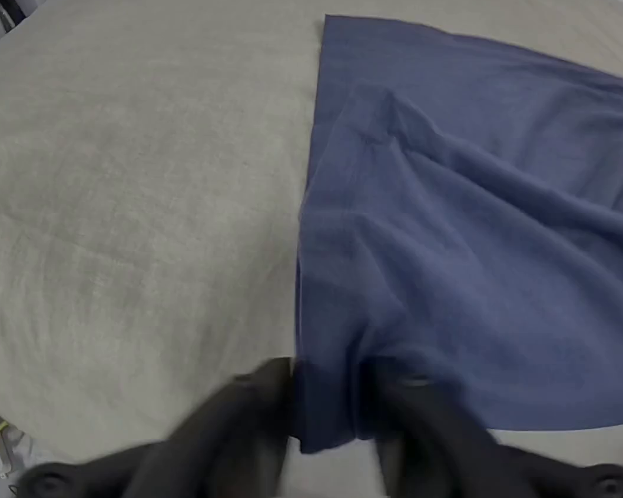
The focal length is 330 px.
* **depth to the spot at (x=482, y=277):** 0.15 meters
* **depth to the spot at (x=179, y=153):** 0.18 meters
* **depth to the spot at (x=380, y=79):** 0.23 meters
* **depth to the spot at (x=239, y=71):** 0.22 meters
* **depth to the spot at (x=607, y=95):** 0.24 meters
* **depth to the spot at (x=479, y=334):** 0.14 meters
